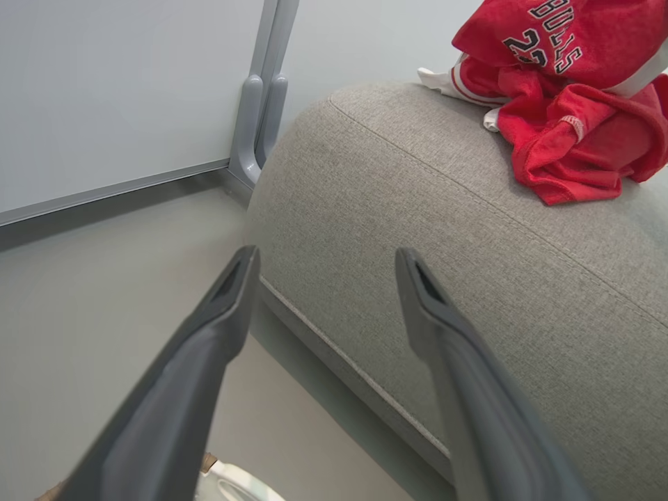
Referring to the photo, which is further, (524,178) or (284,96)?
(284,96)

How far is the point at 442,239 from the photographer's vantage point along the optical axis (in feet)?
0.895

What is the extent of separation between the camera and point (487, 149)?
0.298 metres

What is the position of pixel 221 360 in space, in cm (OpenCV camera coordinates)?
(-2.6, 2.5, 7.7)

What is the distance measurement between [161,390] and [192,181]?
66.8cm

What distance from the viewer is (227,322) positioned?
7.8 cm

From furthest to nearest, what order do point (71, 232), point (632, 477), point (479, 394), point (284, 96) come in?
point (284, 96) → point (71, 232) → point (632, 477) → point (479, 394)

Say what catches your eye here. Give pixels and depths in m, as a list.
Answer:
- pale wall (46,104): 0.338 m

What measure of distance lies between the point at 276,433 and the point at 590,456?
11.61 inches

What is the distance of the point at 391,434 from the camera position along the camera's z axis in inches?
17.33

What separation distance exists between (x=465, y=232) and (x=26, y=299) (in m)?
0.490

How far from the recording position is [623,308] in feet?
0.787

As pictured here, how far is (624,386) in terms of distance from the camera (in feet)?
0.778

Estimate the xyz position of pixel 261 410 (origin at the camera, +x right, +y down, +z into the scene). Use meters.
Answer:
(-0.085, 0.189, 0.400)

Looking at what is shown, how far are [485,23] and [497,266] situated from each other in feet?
0.759

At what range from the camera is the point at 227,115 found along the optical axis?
0.560 metres

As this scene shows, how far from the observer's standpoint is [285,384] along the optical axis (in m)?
0.434

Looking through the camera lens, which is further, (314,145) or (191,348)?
(314,145)
